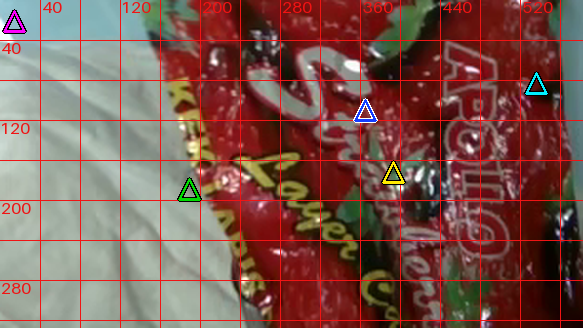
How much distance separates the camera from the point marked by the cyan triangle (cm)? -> 9.9cm
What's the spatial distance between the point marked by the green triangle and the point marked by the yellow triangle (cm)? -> 3.2cm
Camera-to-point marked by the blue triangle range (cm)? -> 9.7cm
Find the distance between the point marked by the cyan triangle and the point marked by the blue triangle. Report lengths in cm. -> 3.0cm
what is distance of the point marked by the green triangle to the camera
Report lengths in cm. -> 9.9cm
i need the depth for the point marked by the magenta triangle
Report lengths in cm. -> 10.7cm
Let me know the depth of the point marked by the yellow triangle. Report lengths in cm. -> 9.7cm
